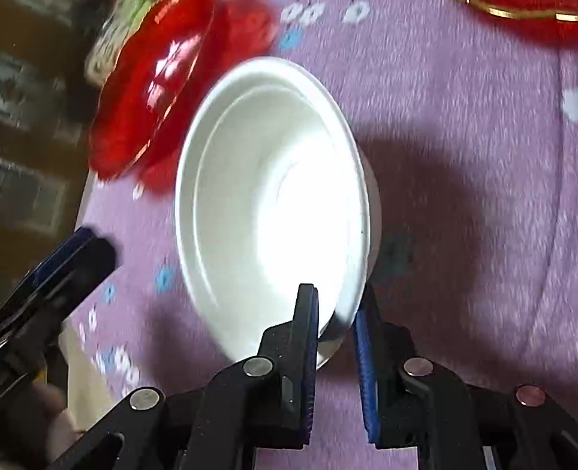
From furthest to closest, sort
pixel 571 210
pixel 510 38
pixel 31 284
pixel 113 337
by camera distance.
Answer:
1. pixel 113 337
2. pixel 31 284
3. pixel 510 38
4. pixel 571 210

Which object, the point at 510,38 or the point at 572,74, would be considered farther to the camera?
the point at 510,38

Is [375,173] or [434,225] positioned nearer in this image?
[434,225]

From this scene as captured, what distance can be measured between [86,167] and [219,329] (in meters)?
3.184

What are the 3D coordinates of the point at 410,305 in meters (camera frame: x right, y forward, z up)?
(0.051, 0.149, -0.031)

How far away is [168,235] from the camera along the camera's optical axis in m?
0.278

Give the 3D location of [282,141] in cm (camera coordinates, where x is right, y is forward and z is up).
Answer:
(-0.3, 17.4, 4.5)

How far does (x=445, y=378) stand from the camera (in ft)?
0.238

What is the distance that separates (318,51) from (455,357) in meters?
0.189

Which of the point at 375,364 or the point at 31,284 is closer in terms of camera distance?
the point at 375,364

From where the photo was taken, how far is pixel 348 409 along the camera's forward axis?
15.8cm

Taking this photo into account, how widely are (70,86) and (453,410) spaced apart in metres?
3.339

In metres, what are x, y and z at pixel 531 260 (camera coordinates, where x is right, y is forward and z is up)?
(0.092, 0.119, -0.012)

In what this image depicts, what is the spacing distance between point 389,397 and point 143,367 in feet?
0.825

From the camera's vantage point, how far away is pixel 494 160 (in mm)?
134

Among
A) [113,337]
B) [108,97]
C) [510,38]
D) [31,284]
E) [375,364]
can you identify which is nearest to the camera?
[375,364]

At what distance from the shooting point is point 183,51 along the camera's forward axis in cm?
31.7

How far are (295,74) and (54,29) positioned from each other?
3.326m

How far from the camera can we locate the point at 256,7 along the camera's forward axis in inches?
10.53

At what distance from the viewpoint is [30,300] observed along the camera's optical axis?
0.424 feet

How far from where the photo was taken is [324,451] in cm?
16.2

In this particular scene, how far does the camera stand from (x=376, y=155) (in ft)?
0.564

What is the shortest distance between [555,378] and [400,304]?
74 millimetres
